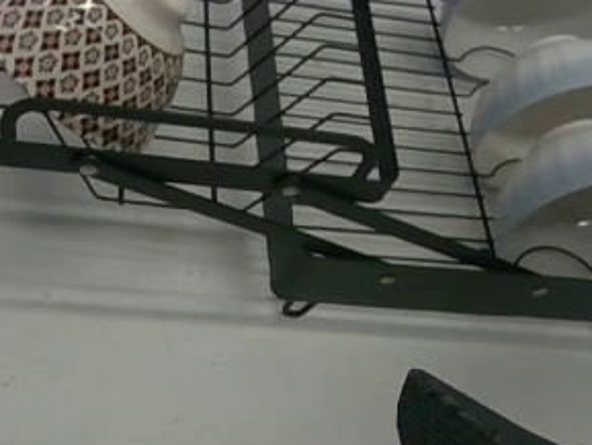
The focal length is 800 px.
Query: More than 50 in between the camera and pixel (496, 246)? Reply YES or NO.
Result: NO.
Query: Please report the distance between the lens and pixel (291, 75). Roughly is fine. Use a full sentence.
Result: Along the camera's viewing axis, pixel (291, 75) is 23 in out.
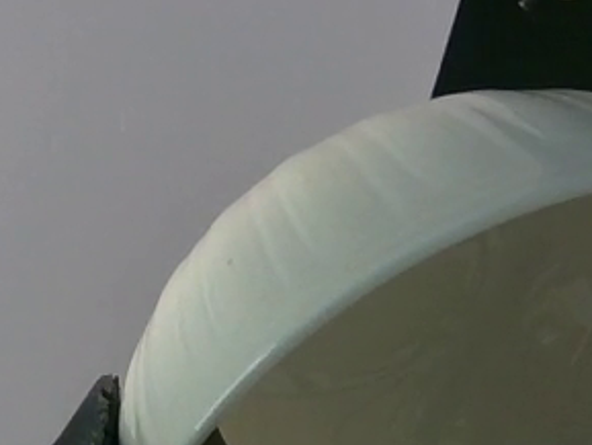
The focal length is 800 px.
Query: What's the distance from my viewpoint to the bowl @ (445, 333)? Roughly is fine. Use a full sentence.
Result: Judging by eye, the bowl @ (445, 333) is 6 in from the camera.
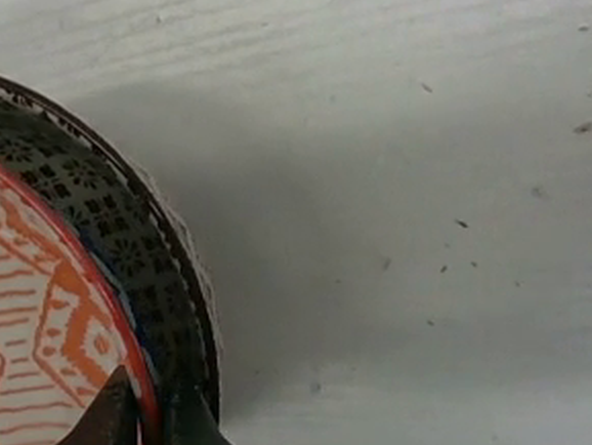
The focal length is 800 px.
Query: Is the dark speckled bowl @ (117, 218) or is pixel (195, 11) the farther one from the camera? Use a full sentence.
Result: Seen from the camera, of the dark speckled bowl @ (117, 218) and pixel (195, 11) the further one is pixel (195, 11).
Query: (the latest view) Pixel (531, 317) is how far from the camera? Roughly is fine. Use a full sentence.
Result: Judging by eye, pixel (531, 317) is 7 in from the camera.
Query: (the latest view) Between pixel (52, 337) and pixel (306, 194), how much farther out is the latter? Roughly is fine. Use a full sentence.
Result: The additional distance from the camera to pixel (306, 194), beyond pixel (52, 337), is 1 in.
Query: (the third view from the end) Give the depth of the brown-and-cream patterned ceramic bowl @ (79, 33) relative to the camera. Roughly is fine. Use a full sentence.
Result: The camera is separated from the brown-and-cream patterned ceramic bowl @ (79, 33) by 13 in.
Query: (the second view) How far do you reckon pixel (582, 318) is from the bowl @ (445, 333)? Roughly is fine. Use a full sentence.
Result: Measured point to point, pixel (582, 318) and the bowl @ (445, 333) are 1 in apart.
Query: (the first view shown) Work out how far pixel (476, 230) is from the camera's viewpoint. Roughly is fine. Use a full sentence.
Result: In camera coordinates, pixel (476, 230) has a depth of 22 in.
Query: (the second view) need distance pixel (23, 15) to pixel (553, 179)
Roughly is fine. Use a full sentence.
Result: Between pixel (23, 15) and pixel (553, 179), the distance is 8 in.
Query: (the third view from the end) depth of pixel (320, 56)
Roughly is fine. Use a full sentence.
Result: Pixel (320, 56) has a depth from the camera of 24 in.
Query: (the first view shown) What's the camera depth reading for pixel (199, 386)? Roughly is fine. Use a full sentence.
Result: The camera sees pixel (199, 386) at a depth of 17 in.
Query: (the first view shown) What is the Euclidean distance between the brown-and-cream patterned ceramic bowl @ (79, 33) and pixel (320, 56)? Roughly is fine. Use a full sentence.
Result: The 3D distance between the brown-and-cream patterned ceramic bowl @ (79, 33) and pixel (320, 56) comes to 11 in.
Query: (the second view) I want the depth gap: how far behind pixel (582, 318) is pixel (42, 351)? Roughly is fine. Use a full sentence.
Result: Along the optical axis, pixel (42, 351) lies beyond pixel (582, 318) by 6 in.
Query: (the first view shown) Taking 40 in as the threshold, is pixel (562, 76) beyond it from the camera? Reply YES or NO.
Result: NO.
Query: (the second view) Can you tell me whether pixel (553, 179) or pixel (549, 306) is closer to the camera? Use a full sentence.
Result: Measured from the camera, the closer of pixel (553, 179) and pixel (549, 306) is pixel (553, 179).
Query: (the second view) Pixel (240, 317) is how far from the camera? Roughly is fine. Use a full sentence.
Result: The distance from the camera to pixel (240, 317) comes out to 4 in.
